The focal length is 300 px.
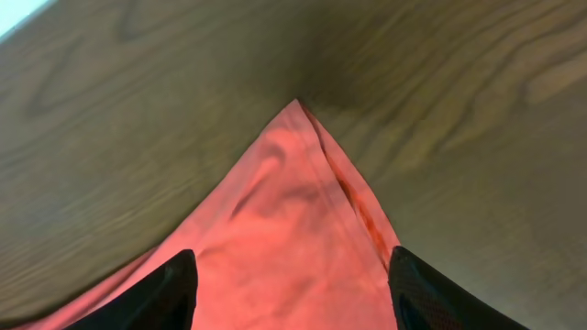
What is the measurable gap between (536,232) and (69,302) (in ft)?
1.37

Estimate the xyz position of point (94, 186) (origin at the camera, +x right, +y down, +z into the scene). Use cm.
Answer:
(-19.9, 2.3, 30.1)

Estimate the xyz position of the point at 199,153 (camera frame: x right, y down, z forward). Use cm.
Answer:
(-8.5, -1.0, 27.7)

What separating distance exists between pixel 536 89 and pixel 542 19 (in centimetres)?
5.3

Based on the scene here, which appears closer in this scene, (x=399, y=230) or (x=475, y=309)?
(x=475, y=309)

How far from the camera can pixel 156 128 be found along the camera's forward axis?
0.952 ft

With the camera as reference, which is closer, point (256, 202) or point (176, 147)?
point (256, 202)

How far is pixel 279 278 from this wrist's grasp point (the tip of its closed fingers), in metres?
0.17

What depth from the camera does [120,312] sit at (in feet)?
0.20

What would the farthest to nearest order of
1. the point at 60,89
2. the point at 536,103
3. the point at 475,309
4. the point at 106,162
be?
1. the point at 60,89
2. the point at 106,162
3. the point at 536,103
4. the point at 475,309

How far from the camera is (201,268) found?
0.877ft

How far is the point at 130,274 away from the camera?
0.922ft

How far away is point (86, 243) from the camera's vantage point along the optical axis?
0.975 feet

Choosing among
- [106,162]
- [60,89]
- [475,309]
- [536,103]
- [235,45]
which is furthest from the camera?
[60,89]

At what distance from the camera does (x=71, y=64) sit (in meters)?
0.32

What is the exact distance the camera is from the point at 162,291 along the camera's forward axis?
0.238ft

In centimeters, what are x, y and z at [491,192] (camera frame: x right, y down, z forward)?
(14.9, 2.1, 22.0)

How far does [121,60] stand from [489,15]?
33.9 cm

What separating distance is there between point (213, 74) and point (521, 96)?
0.839 ft

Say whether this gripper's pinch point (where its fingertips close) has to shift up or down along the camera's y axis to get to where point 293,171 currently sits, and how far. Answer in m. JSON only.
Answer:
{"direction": "up", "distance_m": 0.028}

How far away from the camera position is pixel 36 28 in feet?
1.10

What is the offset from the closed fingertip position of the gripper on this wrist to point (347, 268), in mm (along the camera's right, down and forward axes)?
(46, 49, 145)

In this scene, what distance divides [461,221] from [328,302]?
122mm

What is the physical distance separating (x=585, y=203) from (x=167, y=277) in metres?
0.27

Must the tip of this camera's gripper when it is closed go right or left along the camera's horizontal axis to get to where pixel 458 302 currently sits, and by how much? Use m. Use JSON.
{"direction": "right", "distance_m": 0.036}

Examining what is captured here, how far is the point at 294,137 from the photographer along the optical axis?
25.6 cm

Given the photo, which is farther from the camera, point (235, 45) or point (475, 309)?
point (235, 45)
